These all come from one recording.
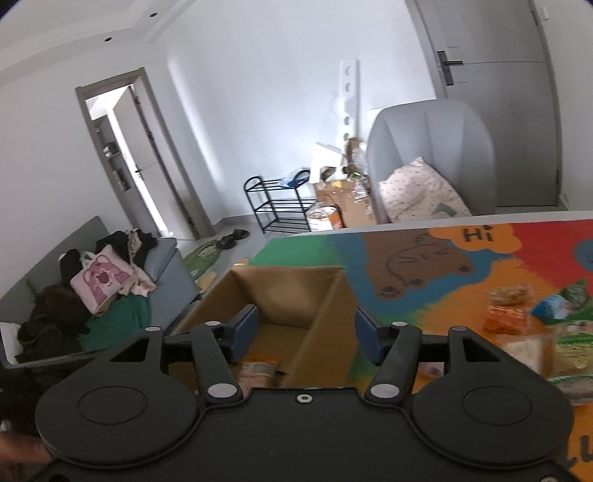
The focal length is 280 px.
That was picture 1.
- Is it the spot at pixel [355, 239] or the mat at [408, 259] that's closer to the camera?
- the mat at [408, 259]
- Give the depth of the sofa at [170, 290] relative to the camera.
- 1.54 metres
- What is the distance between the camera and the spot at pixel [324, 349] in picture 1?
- 0.22 metres
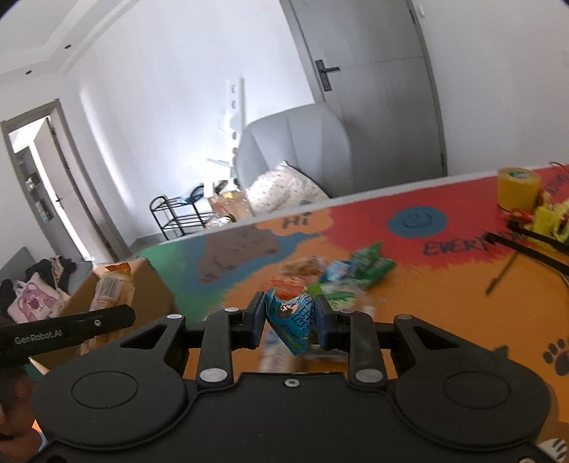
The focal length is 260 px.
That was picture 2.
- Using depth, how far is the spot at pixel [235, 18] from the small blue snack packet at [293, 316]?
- 2.09 metres
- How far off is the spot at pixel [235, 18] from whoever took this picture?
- 1.41 metres
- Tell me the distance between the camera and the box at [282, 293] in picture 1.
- 0.33 metres
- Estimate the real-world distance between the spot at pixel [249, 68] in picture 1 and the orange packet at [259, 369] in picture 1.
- 2.26 metres
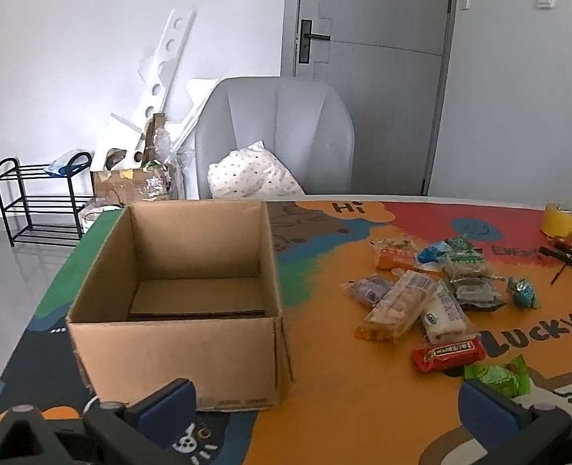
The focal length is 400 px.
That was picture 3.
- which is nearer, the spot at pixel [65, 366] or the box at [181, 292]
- the spot at pixel [65, 366]
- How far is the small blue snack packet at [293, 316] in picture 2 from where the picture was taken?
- 0.12 metres
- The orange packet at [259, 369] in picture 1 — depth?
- 0.27 metres
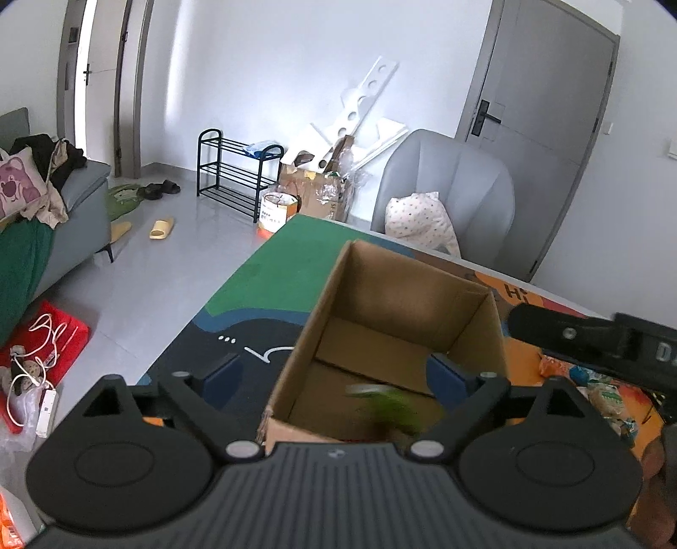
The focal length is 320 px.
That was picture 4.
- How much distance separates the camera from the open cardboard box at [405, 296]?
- 0.32 metres
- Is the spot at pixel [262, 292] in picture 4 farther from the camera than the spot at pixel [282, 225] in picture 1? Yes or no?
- no
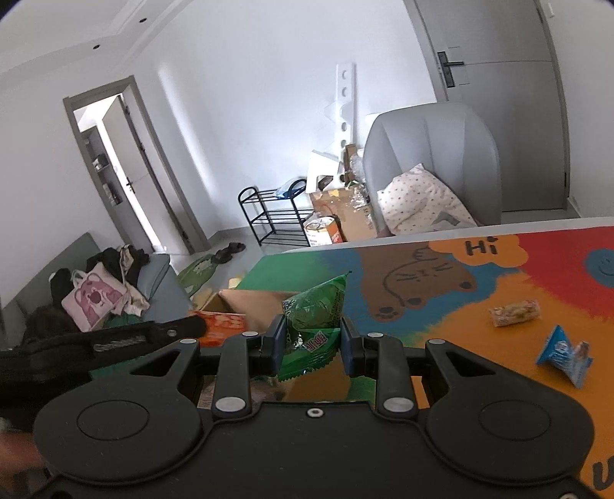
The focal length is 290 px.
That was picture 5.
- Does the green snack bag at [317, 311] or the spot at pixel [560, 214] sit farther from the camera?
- the spot at pixel [560, 214]
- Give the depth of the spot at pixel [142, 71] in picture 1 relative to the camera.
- 2.07 metres
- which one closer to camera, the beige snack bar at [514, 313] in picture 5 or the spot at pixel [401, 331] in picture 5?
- the beige snack bar at [514, 313] in picture 5
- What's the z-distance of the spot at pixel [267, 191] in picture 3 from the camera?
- 1.18 metres
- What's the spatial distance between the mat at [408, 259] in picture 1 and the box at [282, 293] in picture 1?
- 0.21 metres
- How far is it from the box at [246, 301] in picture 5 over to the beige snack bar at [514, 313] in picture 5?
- 0.30 metres
